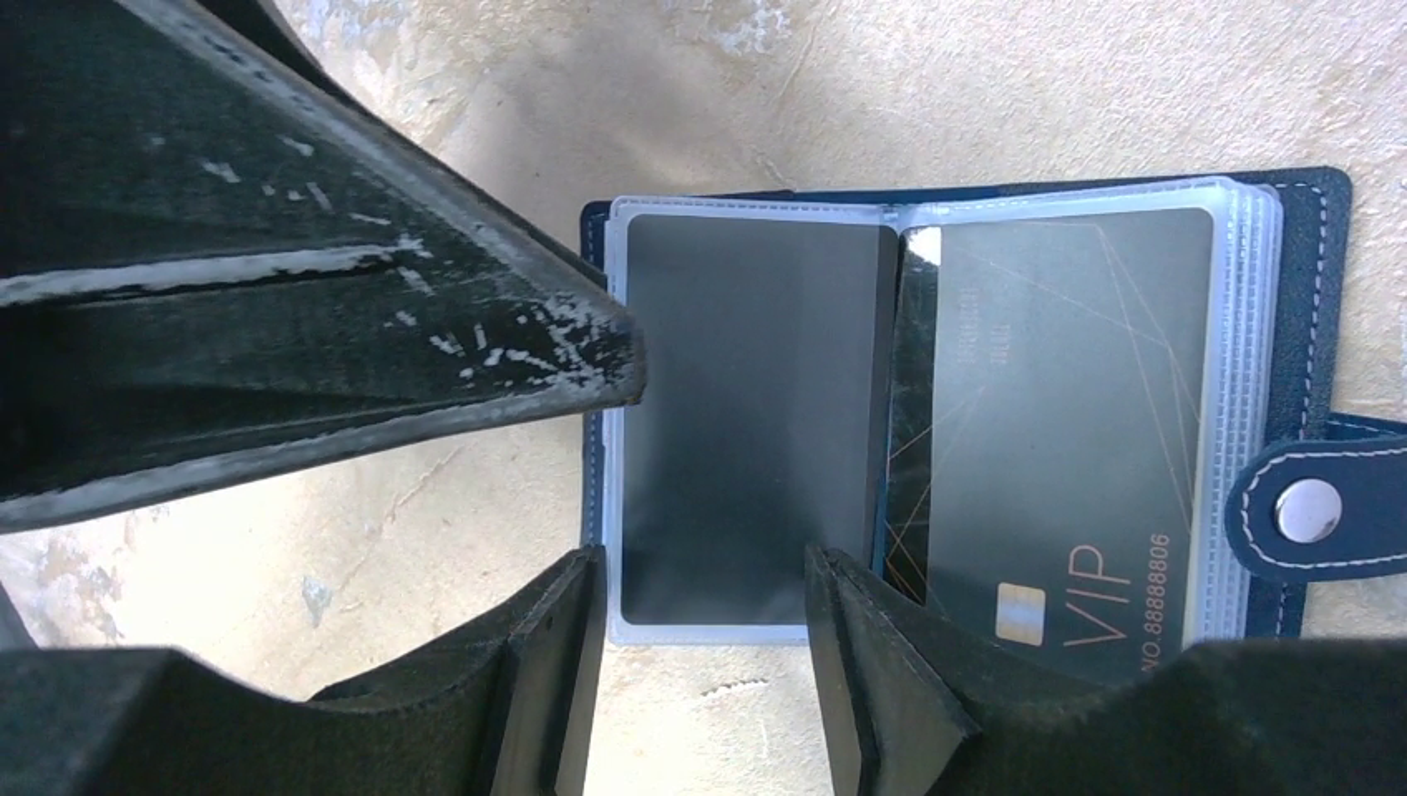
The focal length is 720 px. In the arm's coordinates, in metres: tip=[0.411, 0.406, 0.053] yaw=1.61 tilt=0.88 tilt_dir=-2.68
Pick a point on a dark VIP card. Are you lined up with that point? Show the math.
Dark VIP card: pixel (1067, 327)
Spot straight below the gripper: (724, 528)
Error right in the image ≈ 0.067 m
Error up in the image ≈ 0.040 m
Image right, in the arm's axes = (cos(yaw), sin(yaw)) = (cos(1.61), sin(1.61)) = (-0.039, 0.999)
Image up, in the arm's axes = (-sin(yaw), cos(yaw)) = (-0.999, -0.039)
Move = error right × image right + error up × image up = 0.067 × (-0.039, 0.999) + 0.040 × (-0.999, -0.039) = (-0.043, 0.065) m
Goal = tip + move = (0.411, 0.406) + (-0.043, 0.065) = (0.368, 0.471) m
Length of the move = √((-0.043)² + 0.065²) = 0.078 m
Lined up (within 0.02 m)? 0.078 ≥ 0.02, so no
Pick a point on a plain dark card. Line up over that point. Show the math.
Plain dark card: pixel (759, 297)
Spot straight below the gripper: (724, 528)
Error right in the image ≈ 0.006 m
Error up in the image ≈ 0.050 m
Image right, in the arm's axes = (cos(yaw), sin(yaw)) = (cos(1.61), sin(1.61)) = (-0.039, 0.999)
Image up, in the arm's axes = (-sin(yaw), cos(yaw)) = (-0.999, -0.039)
Move = error right × image right + error up × image up = 0.006 × (-0.039, 0.999) + 0.050 × (-0.999, -0.039) = (-0.050, 0.004) m
Goal = tip + move = (0.411, 0.406) + (-0.050, 0.004) = (0.361, 0.410) m
Length of the move = √((-0.050)² + 0.004²) = 0.050 m
Lined up before moving (within 0.02 m)? 0.050 ≥ 0.02, so no
